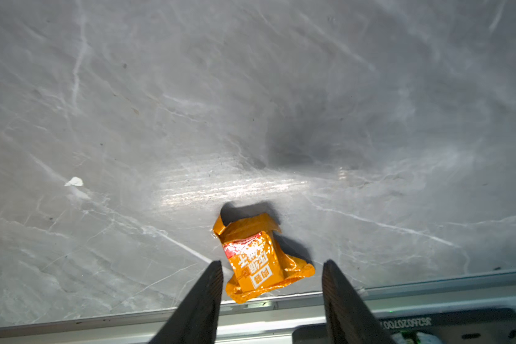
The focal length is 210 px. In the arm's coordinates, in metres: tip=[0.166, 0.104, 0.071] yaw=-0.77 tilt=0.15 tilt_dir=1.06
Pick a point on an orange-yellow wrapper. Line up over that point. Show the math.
Orange-yellow wrapper: pixel (265, 270)
Where the gripper would land: (272, 201)
Error right in the picture ≈ -0.003 m
Error up in the picture ≈ -0.035 m
Picture right, in the arm's axes = (cos(yaw), sin(yaw)) = (cos(-0.77), sin(-0.77)) = (0.718, -0.696)
Picture up, in the arm's axes = (-sin(yaw), cos(yaw)) = (0.696, 0.718)
Move = error right × picture right + error up × picture up = -0.003 × (0.718, -0.696) + (-0.035) × (0.696, 0.718) = (-0.027, -0.023) m
New position = tip + move = (0.166, 0.104) + (-0.027, -0.023) = (0.139, 0.081) m
Length of the move = √((-0.027)² + (-0.023)²) = 0.035 m
Lined up before the move (within 0.02 m)? 0.035 ≥ 0.02, so no
